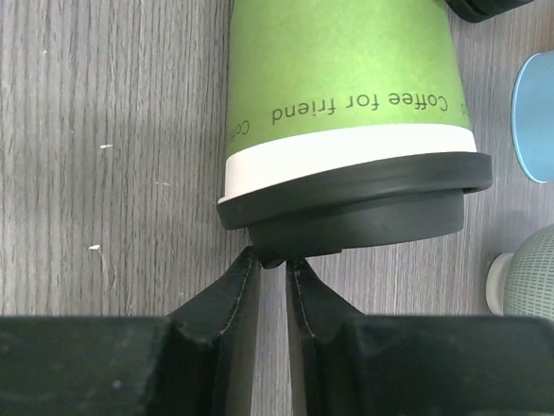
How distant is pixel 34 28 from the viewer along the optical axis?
0.114m

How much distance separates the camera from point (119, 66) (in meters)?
0.128

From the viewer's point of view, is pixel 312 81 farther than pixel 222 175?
No

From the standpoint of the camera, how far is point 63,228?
0.394 ft

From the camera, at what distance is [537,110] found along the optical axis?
268 millimetres

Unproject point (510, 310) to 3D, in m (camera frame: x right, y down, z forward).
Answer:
(0.152, 0.067, 0.238)

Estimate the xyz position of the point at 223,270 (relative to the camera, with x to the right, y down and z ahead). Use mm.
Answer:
(-22, 26, 152)

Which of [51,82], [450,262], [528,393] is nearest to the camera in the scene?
[528,393]

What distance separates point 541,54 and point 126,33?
12.17 inches

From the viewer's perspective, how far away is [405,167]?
3.52 inches

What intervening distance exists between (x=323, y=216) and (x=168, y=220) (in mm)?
68

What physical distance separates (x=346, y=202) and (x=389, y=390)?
0.205ft

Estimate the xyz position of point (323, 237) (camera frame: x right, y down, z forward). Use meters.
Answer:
(0.012, 0.008, 0.097)

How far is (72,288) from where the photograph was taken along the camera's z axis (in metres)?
0.122

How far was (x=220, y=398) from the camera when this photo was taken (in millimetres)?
60

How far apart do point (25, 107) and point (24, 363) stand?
10.9 centimetres

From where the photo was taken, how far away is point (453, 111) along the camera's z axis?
0.102m

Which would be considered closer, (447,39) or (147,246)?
(447,39)

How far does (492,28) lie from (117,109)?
0.263 metres

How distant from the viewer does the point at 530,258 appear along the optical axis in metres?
0.230

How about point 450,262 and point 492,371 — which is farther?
point 450,262

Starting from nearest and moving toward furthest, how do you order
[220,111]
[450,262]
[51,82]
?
[51,82]
[220,111]
[450,262]
